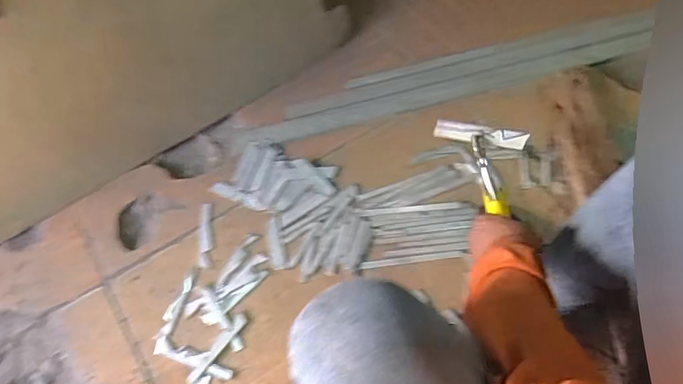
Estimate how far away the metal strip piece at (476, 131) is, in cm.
66.2
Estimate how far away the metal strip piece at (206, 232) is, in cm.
82.4
